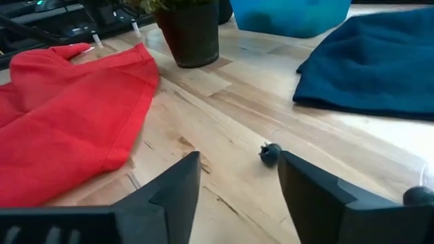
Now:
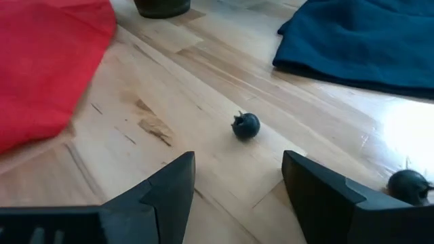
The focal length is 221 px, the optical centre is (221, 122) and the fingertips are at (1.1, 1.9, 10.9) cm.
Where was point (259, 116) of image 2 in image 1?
[282, 145]
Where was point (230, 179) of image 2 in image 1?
[260, 199]
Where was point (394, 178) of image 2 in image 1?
[407, 194]
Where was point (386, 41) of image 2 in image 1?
[397, 71]
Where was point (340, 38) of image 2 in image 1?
[353, 72]
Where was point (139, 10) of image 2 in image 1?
[177, 62]
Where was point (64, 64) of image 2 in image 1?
[123, 112]
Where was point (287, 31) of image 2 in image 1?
[304, 70]
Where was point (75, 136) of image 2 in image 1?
[134, 168]
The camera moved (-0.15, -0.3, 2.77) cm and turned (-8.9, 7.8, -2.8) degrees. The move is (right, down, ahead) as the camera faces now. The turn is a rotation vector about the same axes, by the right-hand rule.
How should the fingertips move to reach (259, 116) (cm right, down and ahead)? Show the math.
In image 1: (282, 145)
Lens distortion: small
Without the rotation = (282, 145) rotated by (8.9, -7.8, 2.8) degrees = (250, 113)
Shift in x = 250 - 259 = -9 px, too small to triangulate
Depth ≈ 13.8 cm
Right of the camera = (x - centre x) · depth / focal length = (259 - 221) · 13.8 / 221 = 2.4 cm
Down from the camera = (y - centre y) · depth / focal length = (116 - 122) · 13.8 / 221 = -0.4 cm
Offset = (right, down, depth) - fingertips = (2.4, -0.4, 13.8) - (1.1, 1.9, 10.9) = (1.3, -2.3, 2.9) cm
Between the fingers? no
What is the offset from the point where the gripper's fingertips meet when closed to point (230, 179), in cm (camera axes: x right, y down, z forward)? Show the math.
In image 1: (260, 199)
Lens distortion: small
Without the rotation = (260, 199) rotated by (8.9, -7.8, 2.8) degrees = (226, 162)
Shift in y = 162 - 179 = -17 px
Pixels from centre = 162 - 122 = 40 px
Depth = (focal length · move down - pixels from centre · move ahead) / shift = (221 · (-0.3) - 40 · 2.77) / (-17) = (-66.3 - 110.8) / (-17) = -177.1 / (-17) = 10.4 cm
Right of the camera = (x - centre x) · depth / focal length = (230 - 221) · 10.4 / 221 = 0.4 cm
Down from the camera = (y - centre y) · depth / focal length = (179 - 122) · 10.4 / 221 = 2.7 cm
Offset = (right, down, depth) - fingertips = (0.4, 2.7, 10.4) - (1.1, 1.9, 10.9) = (-0.7, 0.8, -0.5) cm
Between the fingers? yes
